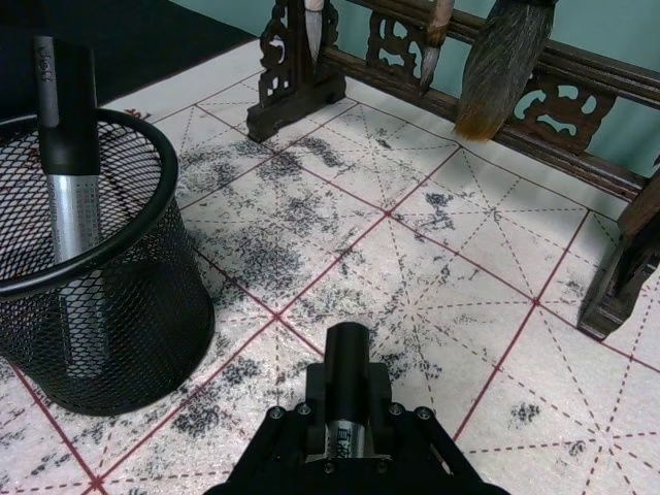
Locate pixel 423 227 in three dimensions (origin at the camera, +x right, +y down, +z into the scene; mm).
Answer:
(58, -13, 253)

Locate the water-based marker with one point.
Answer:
(348, 376)

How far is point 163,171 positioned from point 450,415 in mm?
154

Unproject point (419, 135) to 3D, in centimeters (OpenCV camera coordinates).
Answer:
(6.9, -8.9, 31.8)

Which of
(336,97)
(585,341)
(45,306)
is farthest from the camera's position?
(336,97)

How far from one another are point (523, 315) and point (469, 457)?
0.082 m

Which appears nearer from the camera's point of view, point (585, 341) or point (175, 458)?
point (175, 458)

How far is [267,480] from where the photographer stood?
0.348 feet

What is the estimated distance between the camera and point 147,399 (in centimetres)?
17.2

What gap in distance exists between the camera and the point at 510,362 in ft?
0.642

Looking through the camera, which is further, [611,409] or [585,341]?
[585,341]

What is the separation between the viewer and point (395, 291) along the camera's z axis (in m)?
0.221

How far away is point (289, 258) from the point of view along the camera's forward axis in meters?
0.233

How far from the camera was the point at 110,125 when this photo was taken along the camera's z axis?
16.2 cm

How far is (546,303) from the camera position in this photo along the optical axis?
0.717ft

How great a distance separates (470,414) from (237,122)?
26.2cm

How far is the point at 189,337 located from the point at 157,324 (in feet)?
0.095

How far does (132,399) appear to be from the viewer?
16.7 centimetres
